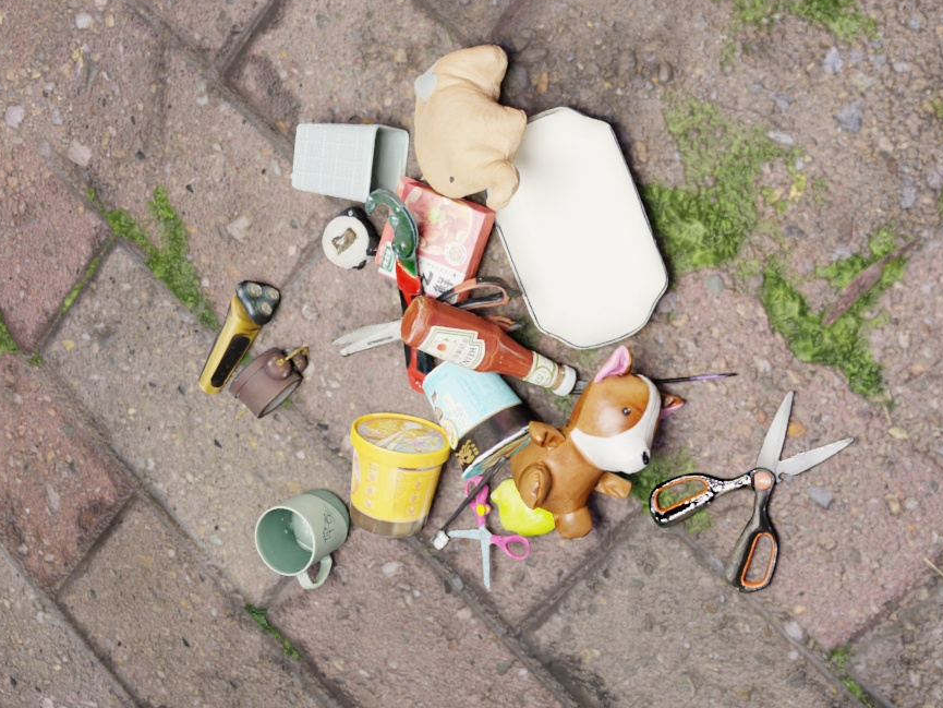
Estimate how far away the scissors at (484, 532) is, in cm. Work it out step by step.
Edges: (476, 493), (524, 559)
Physical span across the view ≈ 9.6 cm
Span in pixels = √((524 − 476)² + (559 − 493)²) = 82 px
Focal length ≈ 1000 px
Distance = focal length × physical span ÷ span in pixels = 1000 × 9.6 ÷ 82 = 117.1 cm
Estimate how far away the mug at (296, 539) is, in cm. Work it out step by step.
Edges: (328, 490), (280, 575)
Physical span across the view ≈ 12.0 cm
Span in pixels = √((328 − 280)² + (575 − 490)²) = 98 px
Distance = focal length × physical span ÷ span in pixels = 1000 × 12.0 ÷ 98 = 122.4 cm
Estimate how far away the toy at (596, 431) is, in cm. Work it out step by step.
Edges: (651, 379), (528, 508)
Physical span across the view ≈ 19.1 cm
Span in pixels = √((651 − 528)² + (508 − 379)²) = 178 px
Distance = focal length × physical span ÷ span in pixels = 1000 × 19.1 ÷ 178 = 107.3 cm
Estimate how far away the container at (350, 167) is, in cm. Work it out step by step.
Edges: (292, 161), (407, 161)
Physical span across the view ≈ 13.5 cm
Span in pixels = 407 − 292 = 115 px
Distance = focal length × physical span ÷ span in pixels = 1000 × 13.5 ÷ 115 = 117.4 cm
